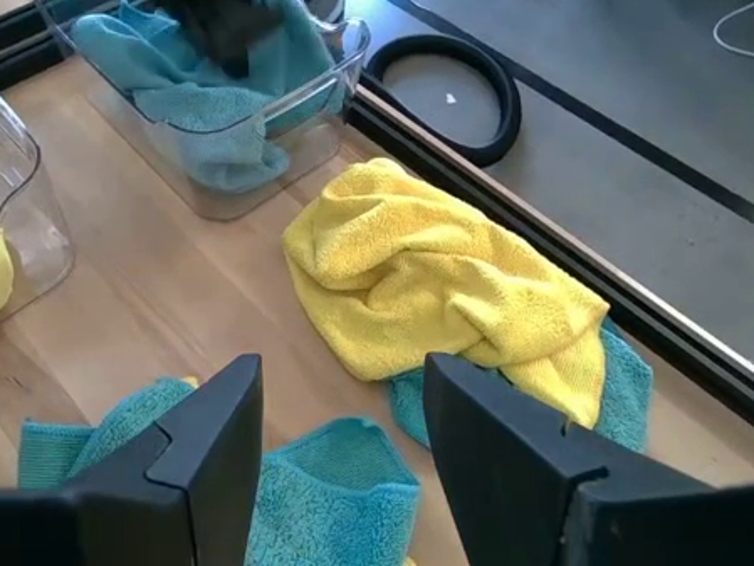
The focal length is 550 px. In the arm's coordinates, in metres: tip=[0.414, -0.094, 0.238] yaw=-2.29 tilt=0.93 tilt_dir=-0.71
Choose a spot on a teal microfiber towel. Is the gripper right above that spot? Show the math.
Teal microfiber towel: pixel (133, 44)
Where the gripper would land: (324, 535)
Error right in the picture ~ -0.135 m
Error up in the picture ~ 0.318 m
Picture right, in the arm's axes = (cos(yaw), sin(yaw)) = (cos(-2.29), sin(-2.29)) = (-0.659, -0.752)
Picture up, in the arm's axes = (-sin(yaw), cos(yaw)) = (0.752, -0.659)
Move = error right * picture right + error up * picture up = -0.135 * (-0.659, -0.752) + 0.318 * (0.752, -0.659) = (0.328, -0.108) m
Target = tip + move = (0.414, -0.094) + (0.328, -0.108) = (0.742, -0.202) m
Length of the move = sqrt(0.328**2 + (-0.108)**2) = 0.345 m
Lined up (within 0.02 m)? 0.345 >= 0.02, so no
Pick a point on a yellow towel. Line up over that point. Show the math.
Yellow towel: pixel (417, 281)
Where the gripper would land: (324, 535)
Error right in the picture ~ 0.066 m
Error up in the picture ~ 0.154 m
Picture right, in the arm's axes = (cos(yaw), sin(yaw)) = (cos(-2.29), sin(-2.29)) = (-0.659, -0.752)
Picture up, in the arm's axes = (-sin(yaw), cos(yaw)) = (0.752, -0.659)
Move = error right * picture right + error up * picture up = 0.066 * (-0.659, -0.752) + 0.154 * (0.752, -0.659) = (0.072, -0.151) m
Target = tip + move = (0.414, -0.094) + (0.072, -0.151) = (0.486, -0.245) m
Length of the move = sqrt(0.072**2 + (-0.151)**2) = 0.167 m
Already lined up (within 0.02 m)? 0.167 >= 0.02, so no
